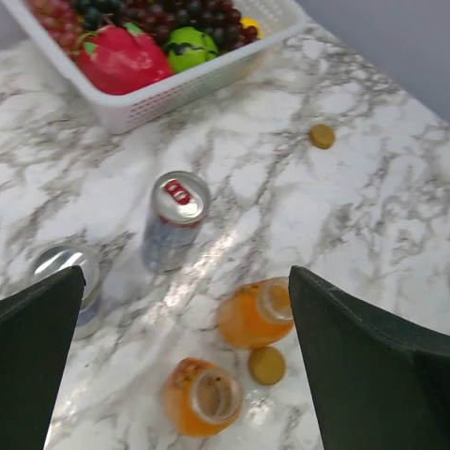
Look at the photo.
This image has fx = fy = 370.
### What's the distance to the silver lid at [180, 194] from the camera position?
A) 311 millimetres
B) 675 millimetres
A

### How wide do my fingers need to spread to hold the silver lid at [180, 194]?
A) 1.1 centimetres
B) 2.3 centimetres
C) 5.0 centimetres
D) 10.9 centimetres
C

